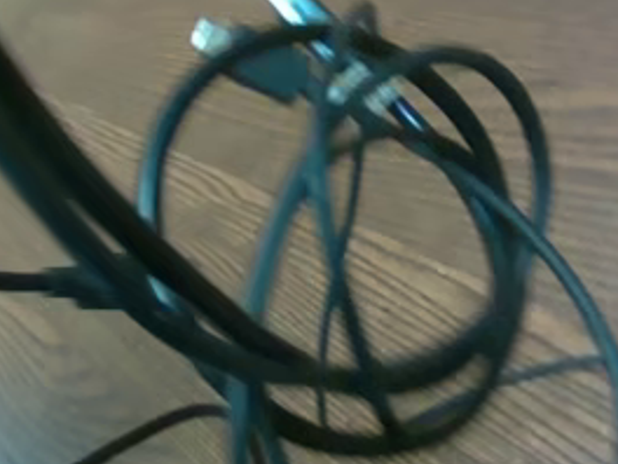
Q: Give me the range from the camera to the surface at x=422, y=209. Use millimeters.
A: 431 mm.
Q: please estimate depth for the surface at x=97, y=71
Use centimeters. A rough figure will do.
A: 71 cm.
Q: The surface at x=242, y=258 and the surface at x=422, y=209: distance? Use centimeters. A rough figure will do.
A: 11 cm.
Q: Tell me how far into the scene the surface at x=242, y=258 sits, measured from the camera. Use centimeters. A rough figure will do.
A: 47 cm.
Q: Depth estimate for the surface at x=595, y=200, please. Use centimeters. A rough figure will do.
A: 39 cm.
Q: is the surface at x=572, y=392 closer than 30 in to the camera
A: Yes.
